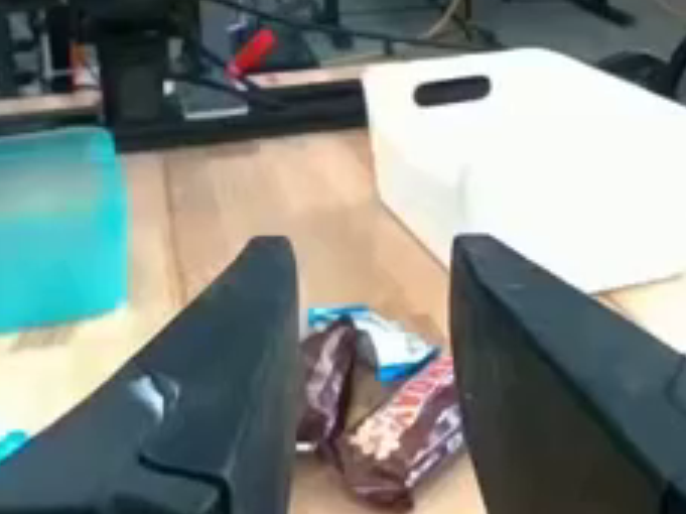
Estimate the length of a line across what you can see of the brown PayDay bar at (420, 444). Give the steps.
Physical span ≈ 3.2 cm
Opposite edges: (381, 405), (443, 467)
Span in the image = √((443 - 381)² + (467 - 405)²) = 88 px
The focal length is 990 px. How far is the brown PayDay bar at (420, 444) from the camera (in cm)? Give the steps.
Depth = focal length · physical span / span in the image = 990 · 3.2 / 88 = 36.0 cm
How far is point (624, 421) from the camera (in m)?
0.07
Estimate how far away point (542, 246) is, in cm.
48.6
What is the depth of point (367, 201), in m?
0.64
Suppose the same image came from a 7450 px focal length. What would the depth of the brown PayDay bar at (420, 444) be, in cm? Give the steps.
Depth = focal length · physical span / span in the image = 7450 · 3.2 / 88 = 270.9 cm
